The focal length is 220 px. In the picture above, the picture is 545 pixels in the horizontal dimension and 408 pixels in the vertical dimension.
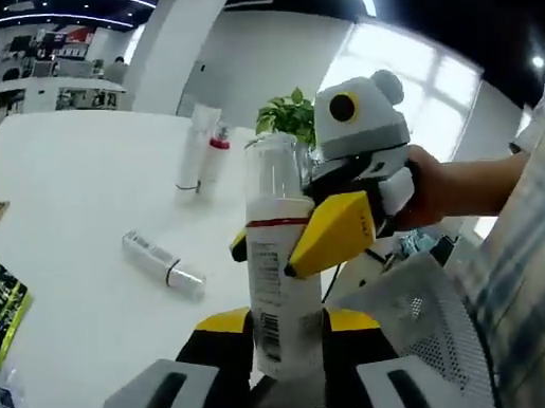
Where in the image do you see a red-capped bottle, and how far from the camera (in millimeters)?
(215, 154), 391 millimeters

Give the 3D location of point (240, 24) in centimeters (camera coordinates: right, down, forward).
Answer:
(-53.8, -277.7, 262.0)

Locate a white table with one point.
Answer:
(62,182)

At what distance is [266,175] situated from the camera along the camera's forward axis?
0.331ft

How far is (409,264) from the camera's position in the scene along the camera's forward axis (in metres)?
0.228

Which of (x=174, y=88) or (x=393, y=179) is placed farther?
(x=174, y=88)

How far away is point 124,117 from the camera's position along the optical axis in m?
0.760

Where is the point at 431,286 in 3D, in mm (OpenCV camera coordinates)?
(163, 86, 177)

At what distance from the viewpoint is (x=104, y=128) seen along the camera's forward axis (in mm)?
576

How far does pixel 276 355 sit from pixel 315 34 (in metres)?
3.189

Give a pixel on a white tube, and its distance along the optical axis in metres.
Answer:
(192,147), 0.358 metres

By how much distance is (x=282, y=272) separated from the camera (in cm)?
9.3

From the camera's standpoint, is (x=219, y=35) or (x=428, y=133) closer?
(x=428, y=133)

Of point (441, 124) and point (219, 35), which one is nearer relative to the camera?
point (441, 124)

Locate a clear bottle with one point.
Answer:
(161,262)

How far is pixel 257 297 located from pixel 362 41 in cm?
302.9

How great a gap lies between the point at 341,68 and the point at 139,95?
246.1 cm

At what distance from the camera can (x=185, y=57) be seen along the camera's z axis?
2.257 meters

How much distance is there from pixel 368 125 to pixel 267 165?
100 millimetres

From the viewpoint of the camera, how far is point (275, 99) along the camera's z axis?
4.032ft

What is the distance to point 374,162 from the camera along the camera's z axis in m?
0.140
